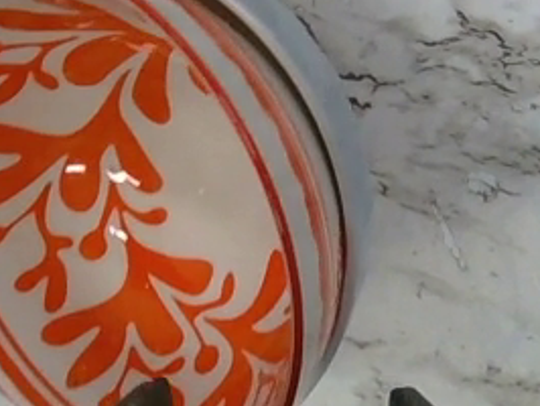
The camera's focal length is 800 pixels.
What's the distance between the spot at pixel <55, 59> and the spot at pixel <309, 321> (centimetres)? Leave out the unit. 9.3
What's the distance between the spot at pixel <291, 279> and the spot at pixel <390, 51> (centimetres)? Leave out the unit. 9.1
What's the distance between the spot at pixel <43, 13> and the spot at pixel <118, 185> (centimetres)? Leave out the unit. 5.1
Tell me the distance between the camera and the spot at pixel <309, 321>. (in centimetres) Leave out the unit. 13.8
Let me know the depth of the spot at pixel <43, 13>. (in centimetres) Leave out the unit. 17.4
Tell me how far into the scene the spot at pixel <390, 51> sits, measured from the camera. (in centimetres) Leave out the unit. 20.2
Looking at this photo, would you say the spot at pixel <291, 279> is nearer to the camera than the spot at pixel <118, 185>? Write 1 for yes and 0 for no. 1
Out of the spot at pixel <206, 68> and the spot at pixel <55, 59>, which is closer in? spot at pixel <206, 68>
